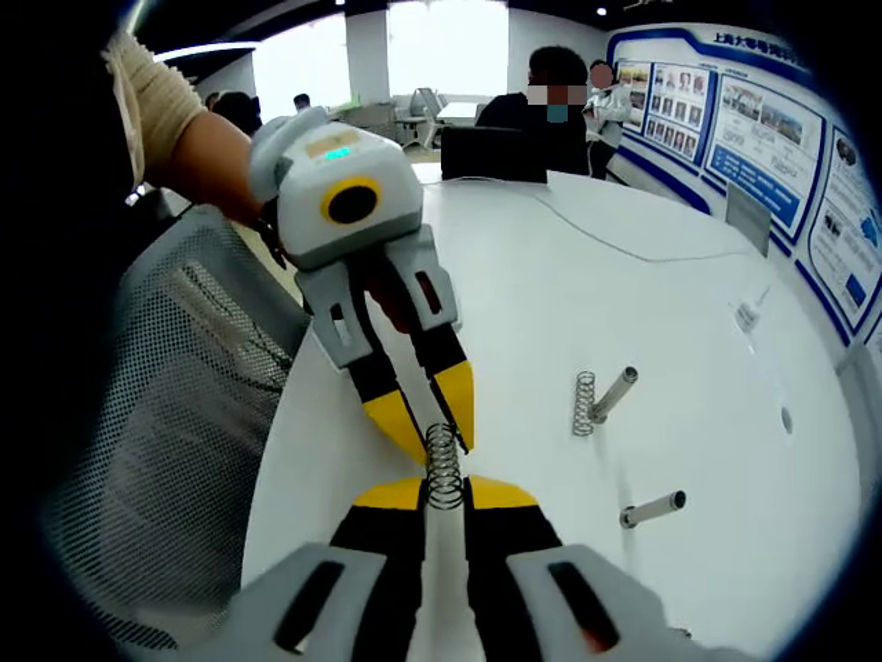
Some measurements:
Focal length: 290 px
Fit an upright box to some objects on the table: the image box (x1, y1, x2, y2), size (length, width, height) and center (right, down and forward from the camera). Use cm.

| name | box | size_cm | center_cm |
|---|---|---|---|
| silver metal pin | [590, 365, 638, 423] | [1.3, 1.1, 5.7] | [11.9, 4.7, 17.5] |

